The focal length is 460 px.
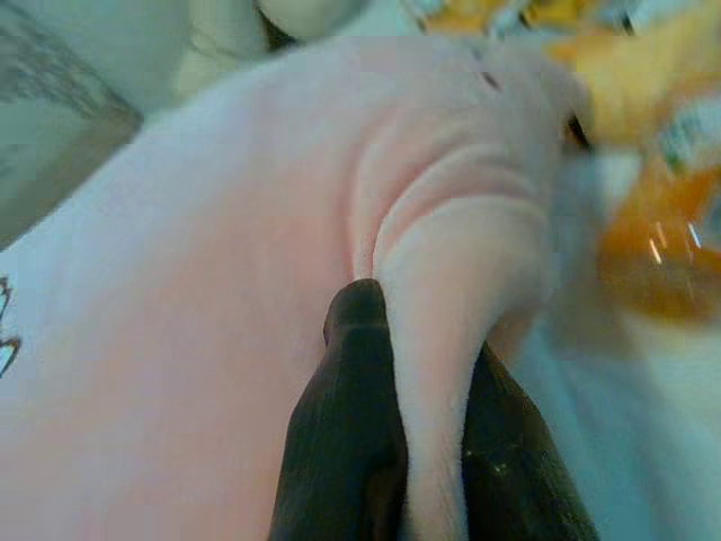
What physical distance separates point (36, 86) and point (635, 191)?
45.85 inches

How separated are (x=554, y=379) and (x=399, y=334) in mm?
169

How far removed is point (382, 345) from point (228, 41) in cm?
99.5

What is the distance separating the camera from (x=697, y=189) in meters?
0.185

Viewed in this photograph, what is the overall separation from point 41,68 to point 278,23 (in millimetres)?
545

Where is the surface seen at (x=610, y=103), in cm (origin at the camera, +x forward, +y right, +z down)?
(26.2, 14.4, -9.4)

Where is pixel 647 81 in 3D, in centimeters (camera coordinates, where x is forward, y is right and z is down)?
(24.8, 15.6, -10.1)

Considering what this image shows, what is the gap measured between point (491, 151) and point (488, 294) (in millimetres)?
56

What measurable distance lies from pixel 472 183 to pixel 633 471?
146 mm

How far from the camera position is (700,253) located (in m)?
0.178

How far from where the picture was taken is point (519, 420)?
59mm

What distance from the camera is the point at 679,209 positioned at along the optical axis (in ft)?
0.605

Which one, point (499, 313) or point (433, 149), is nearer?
point (499, 313)

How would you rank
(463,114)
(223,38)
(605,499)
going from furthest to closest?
(223,38)
(605,499)
(463,114)

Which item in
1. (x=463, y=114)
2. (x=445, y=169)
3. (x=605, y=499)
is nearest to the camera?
(x=445, y=169)

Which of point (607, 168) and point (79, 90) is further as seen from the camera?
point (79, 90)

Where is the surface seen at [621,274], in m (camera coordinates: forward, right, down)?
(0.194, 0.111, 0.004)

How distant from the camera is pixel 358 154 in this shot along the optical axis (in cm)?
12.5

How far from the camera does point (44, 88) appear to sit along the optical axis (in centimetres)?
97.7

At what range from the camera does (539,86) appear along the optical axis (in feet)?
0.695

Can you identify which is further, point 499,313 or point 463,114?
point 463,114

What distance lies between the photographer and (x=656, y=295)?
0.634 ft

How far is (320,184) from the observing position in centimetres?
12.4
